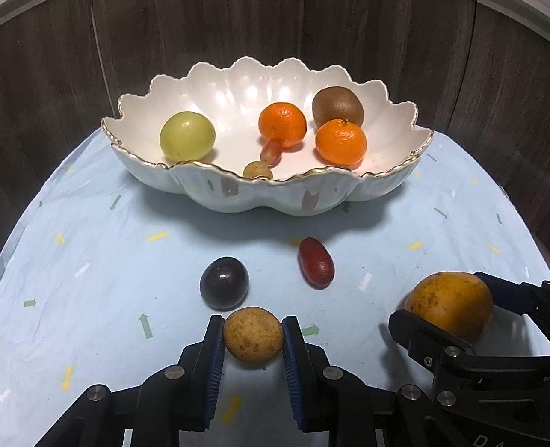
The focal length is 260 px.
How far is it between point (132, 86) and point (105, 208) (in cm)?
32.2

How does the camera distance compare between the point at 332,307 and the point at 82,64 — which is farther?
the point at 82,64

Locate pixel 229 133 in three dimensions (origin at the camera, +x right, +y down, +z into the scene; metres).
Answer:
(-0.048, -0.100, 0.274)

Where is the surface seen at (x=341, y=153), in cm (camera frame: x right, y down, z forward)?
(5.8, -6.1, 21.8)

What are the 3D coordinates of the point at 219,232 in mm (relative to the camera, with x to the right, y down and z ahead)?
(-38, 6, 179)

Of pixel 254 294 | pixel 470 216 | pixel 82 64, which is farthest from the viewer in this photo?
pixel 82 64

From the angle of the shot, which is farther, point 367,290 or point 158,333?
point 367,290

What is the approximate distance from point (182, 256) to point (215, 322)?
70 millimetres

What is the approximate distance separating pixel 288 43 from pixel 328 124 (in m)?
0.454

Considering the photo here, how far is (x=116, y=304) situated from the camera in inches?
5.24

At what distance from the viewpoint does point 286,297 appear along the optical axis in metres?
0.148

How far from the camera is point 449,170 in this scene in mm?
269

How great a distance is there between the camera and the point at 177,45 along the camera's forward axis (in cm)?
38.0

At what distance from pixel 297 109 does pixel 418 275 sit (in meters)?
0.175

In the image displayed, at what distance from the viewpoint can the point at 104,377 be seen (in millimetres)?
100

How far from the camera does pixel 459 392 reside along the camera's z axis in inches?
2.38

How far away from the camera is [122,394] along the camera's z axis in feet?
0.193

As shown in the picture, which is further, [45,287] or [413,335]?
[45,287]

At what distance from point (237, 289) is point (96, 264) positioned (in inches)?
4.24

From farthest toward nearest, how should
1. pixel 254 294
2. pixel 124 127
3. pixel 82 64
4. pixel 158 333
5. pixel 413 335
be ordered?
pixel 82 64 → pixel 124 127 → pixel 254 294 → pixel 158 333 → pixel 413 335

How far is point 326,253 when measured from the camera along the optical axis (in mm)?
155

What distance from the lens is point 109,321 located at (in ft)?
0.409

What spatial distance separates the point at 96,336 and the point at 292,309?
0.388 ft
